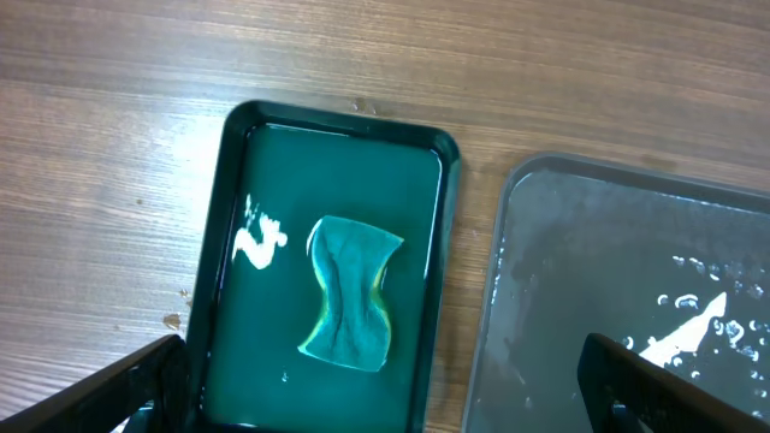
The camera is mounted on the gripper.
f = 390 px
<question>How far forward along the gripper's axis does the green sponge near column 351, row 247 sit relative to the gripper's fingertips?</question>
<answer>196 mm</answer>
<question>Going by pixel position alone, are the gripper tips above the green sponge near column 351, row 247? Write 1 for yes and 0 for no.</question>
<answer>0</answer>
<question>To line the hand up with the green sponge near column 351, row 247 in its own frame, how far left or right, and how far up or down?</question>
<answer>left by 27 mm, down by 85 mm</answer>
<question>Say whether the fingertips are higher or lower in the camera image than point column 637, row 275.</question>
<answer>lower</answer>
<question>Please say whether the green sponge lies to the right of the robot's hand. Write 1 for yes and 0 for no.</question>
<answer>0</answer>
